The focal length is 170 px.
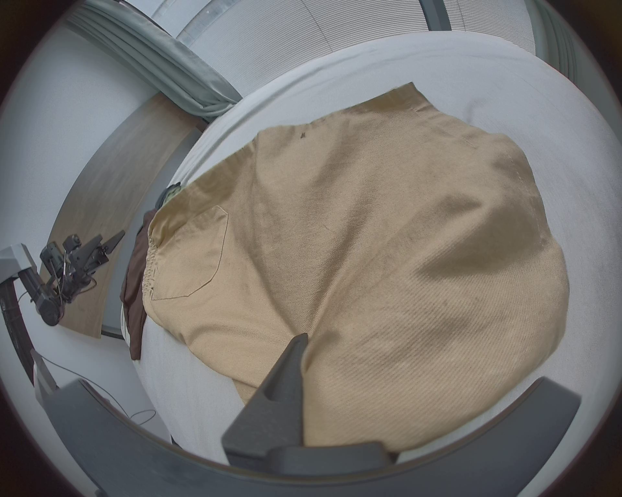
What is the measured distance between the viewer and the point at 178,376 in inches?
5.77

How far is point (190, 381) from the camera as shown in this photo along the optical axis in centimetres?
13.6
